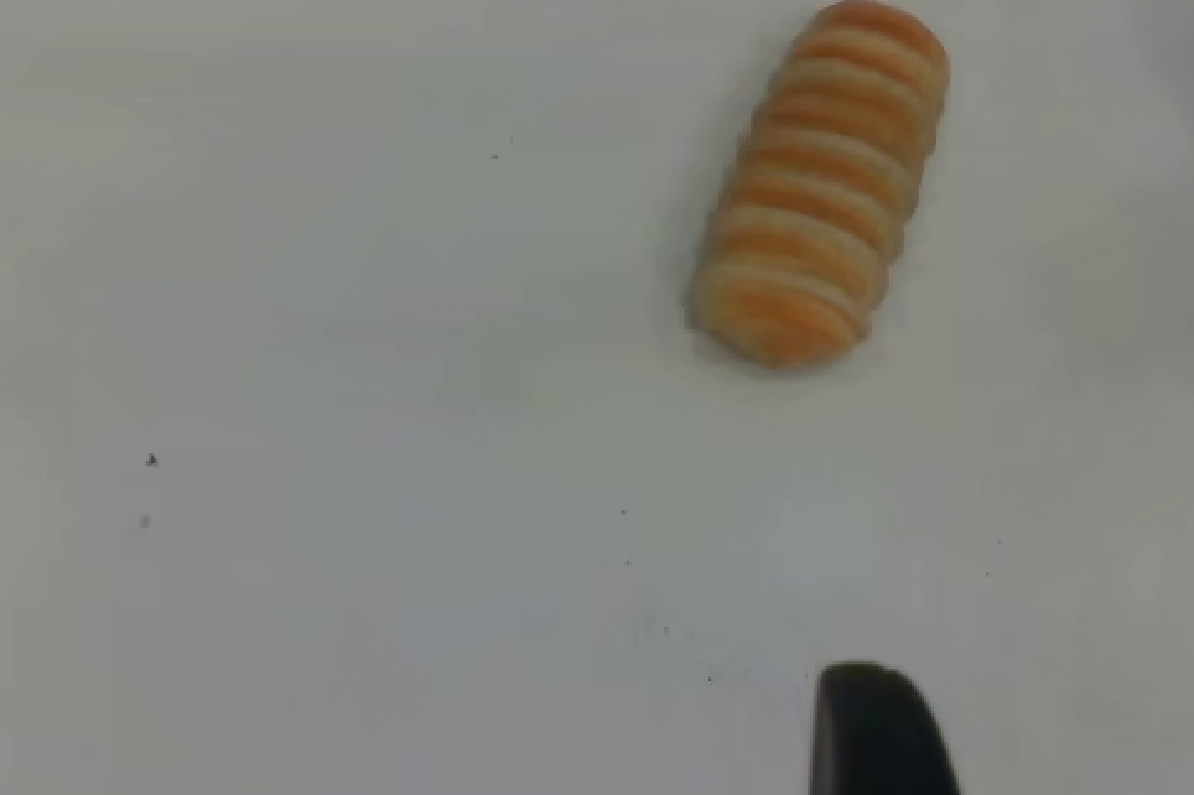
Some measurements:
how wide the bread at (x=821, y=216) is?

Around 2.5 inches

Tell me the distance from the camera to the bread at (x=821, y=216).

Around 20.0 inches

